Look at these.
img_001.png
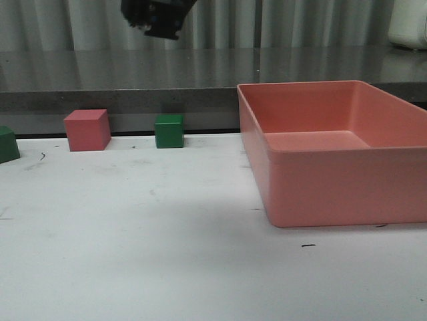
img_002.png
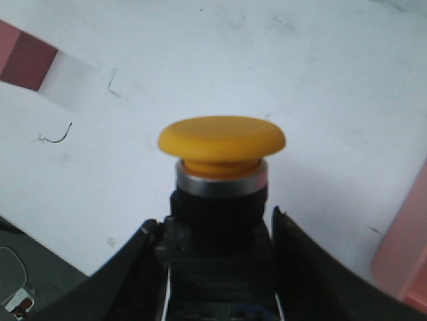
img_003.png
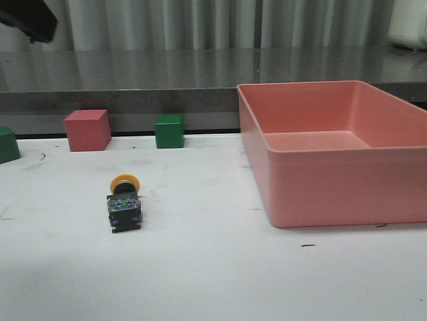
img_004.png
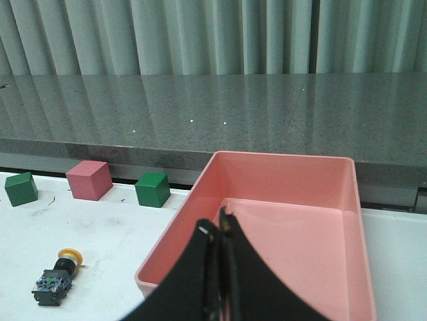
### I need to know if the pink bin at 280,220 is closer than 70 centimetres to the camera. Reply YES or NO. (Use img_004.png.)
YES.

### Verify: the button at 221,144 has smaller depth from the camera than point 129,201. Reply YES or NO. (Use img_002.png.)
YES.

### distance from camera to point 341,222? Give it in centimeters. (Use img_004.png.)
55.4 centimetres.

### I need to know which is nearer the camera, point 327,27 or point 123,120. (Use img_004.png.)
Point 123,120.

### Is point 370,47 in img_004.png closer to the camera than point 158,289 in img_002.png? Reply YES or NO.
NO.

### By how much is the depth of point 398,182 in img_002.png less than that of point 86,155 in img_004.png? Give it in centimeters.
41.7 centimetres.

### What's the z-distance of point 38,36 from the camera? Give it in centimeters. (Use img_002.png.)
40.8 centimetres.

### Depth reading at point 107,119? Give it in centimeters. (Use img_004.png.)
86.3 centimetres.

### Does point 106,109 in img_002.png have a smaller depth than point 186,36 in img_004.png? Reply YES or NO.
YES.

